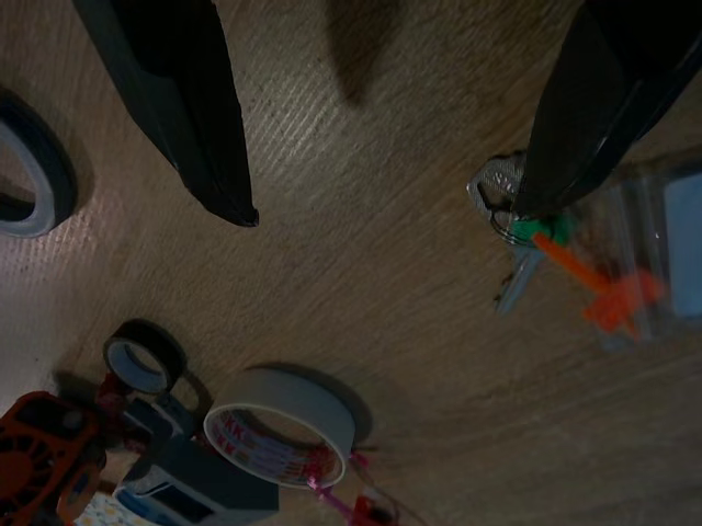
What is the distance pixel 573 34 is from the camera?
8.0 centimetres

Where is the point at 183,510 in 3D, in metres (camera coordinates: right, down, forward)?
(-0.104, 0.150, 0.269)

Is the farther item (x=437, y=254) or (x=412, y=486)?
(x=412, y=486)

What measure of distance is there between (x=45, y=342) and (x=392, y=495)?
0.257m

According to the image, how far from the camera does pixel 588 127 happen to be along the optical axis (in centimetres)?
7.4

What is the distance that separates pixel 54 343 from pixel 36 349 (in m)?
0.026

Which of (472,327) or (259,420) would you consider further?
(259,420)

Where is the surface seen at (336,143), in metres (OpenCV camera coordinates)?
(-0.005, -0.042, 0.146)

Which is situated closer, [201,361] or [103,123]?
[103,123]

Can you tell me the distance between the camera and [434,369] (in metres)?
0.204

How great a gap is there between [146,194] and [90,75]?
0.048 meters

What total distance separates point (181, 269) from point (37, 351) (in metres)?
0.181

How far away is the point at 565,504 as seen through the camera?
0.797ft

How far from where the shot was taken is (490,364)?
19.1cm

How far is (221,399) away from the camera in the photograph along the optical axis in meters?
0.238

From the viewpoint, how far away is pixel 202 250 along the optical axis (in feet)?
0.636

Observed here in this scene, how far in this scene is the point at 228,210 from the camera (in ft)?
0.308
